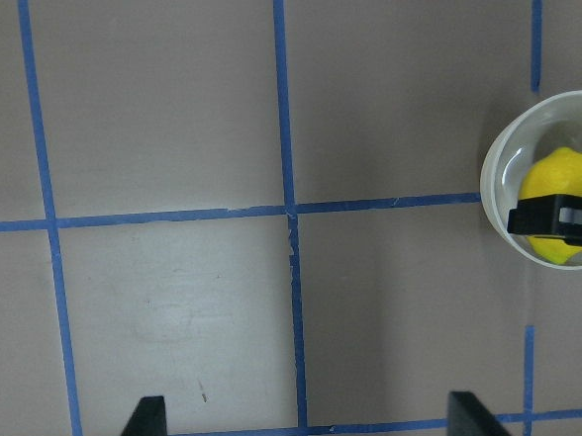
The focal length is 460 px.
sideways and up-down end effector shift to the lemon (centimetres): right: 23.2, then up: 8.5
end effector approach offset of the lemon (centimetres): 24.6
